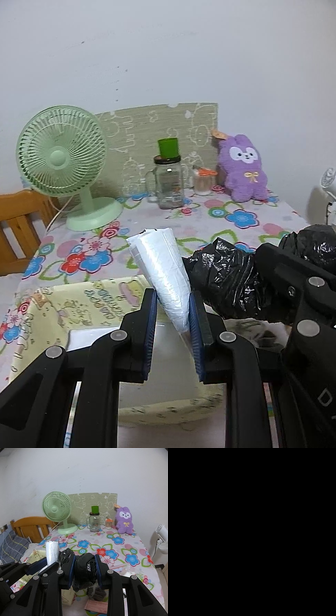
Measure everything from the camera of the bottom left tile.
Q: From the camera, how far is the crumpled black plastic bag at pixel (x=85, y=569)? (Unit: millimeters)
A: Looks like 87 millimeters.
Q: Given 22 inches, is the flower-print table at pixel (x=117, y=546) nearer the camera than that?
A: yes
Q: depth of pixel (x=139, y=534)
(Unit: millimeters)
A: About 657 millimeters from the camera.
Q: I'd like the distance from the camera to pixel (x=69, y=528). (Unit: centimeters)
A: 62.7 centimeters or so.
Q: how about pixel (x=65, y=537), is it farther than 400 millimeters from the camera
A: yes
